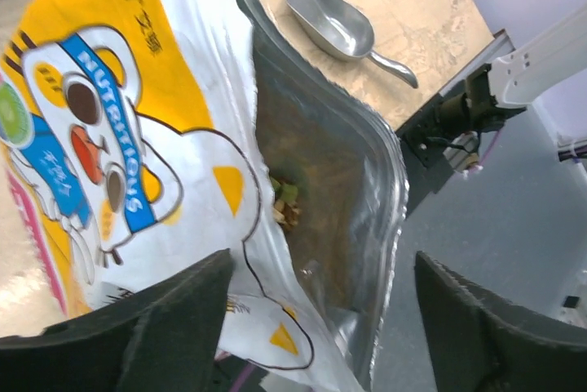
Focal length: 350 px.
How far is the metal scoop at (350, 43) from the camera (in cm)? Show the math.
Physical size ≈ 7.3 cm
Endpoints: (337, 58), (370, 24)
Size in the image = √((370 - 337)² + (58 - 24)²) = 47 px
Depth = focal length · physical size / size in the image = 350 · 7.3 / 47 = 54.4 cm
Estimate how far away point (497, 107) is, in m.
0.469
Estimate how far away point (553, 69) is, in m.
0.392
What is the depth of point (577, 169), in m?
0.820
